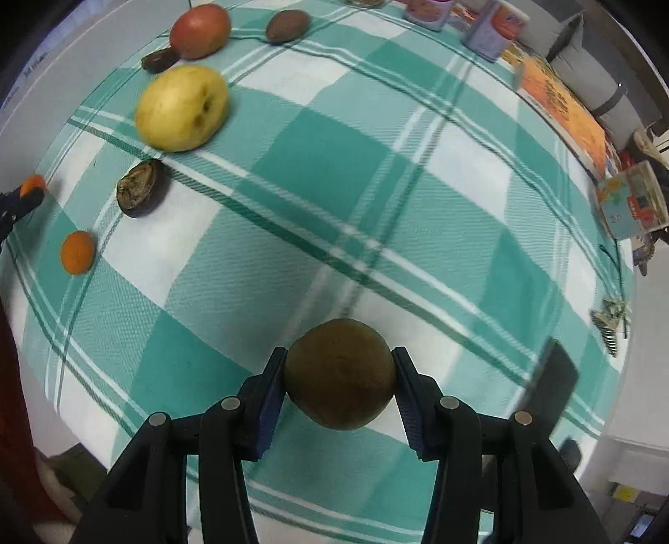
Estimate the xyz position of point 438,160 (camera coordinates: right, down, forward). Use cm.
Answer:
(7.8, -9.8, 17.0)

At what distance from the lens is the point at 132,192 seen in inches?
4.58

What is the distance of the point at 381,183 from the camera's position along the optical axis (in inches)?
6.32

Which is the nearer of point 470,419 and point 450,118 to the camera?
point 470,419

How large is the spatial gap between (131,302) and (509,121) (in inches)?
15.35

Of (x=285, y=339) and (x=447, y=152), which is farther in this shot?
(x=447, y=152)

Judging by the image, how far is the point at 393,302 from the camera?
5.96 inches

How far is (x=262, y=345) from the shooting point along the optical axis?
0.138 metres

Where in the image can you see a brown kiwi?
[340,373]

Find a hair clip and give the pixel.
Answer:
(611, 322)

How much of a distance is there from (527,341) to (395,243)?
0.444 feet

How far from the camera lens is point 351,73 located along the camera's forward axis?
173 millimetres

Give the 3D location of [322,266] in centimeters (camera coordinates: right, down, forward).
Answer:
(-0.9, -1.2, 14.9)

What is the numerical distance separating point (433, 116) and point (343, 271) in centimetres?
16.4

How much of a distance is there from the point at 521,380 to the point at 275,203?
0.223 meters

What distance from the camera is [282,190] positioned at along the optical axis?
0.495ft

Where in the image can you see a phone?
(552, 377)

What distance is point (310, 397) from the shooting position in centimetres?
9.2

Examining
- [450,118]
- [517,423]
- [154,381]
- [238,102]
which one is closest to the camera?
[517,423]

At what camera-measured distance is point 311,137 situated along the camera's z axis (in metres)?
0.158
